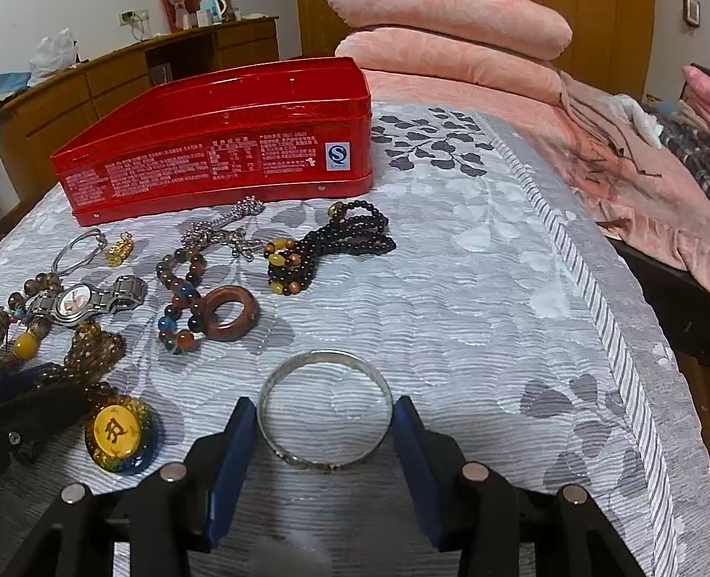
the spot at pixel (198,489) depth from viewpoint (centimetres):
6
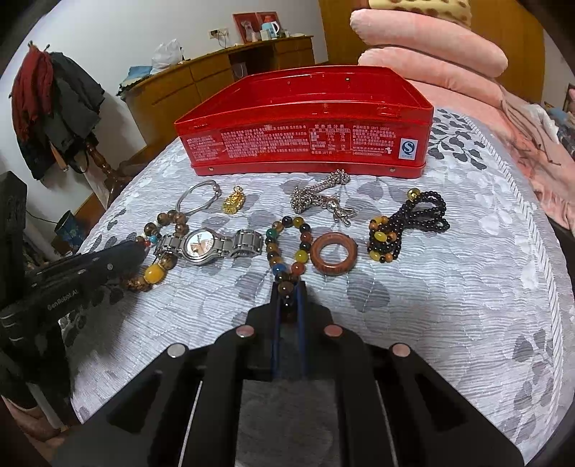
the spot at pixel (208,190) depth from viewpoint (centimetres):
21
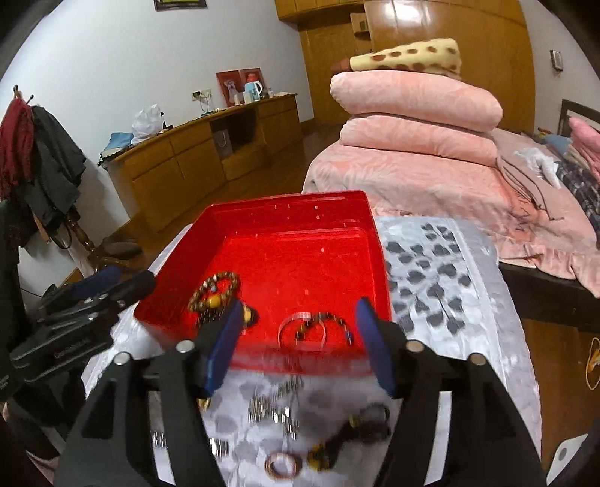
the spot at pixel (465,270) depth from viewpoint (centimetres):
24
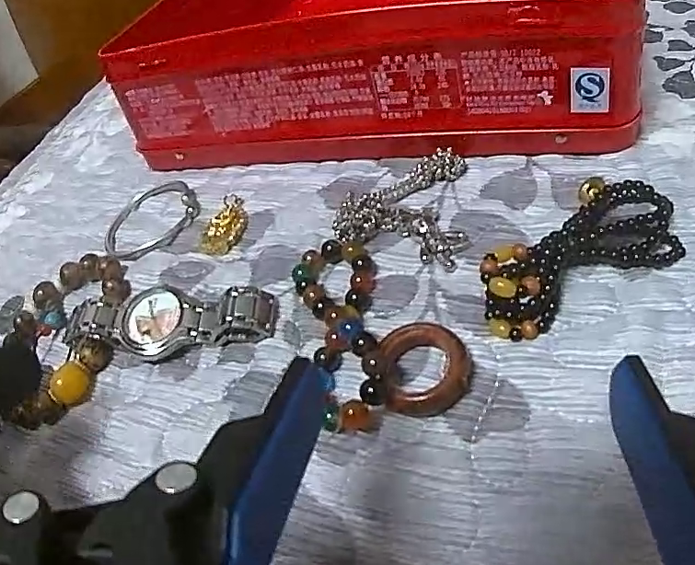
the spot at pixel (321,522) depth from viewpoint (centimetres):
14
